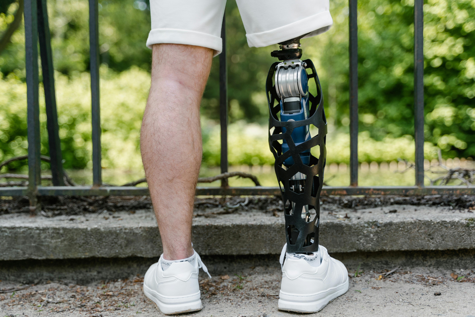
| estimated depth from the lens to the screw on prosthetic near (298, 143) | 101.4 cm. |
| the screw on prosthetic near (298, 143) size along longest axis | 42.8 cm. |
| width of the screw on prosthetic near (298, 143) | 11.2 cm. |
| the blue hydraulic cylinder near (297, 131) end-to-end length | 13.8 cm. |
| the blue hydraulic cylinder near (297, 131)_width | 5.6 cm. |
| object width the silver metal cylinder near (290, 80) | 6.3 cm. |
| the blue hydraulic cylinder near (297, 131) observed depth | 101.2 cm. |
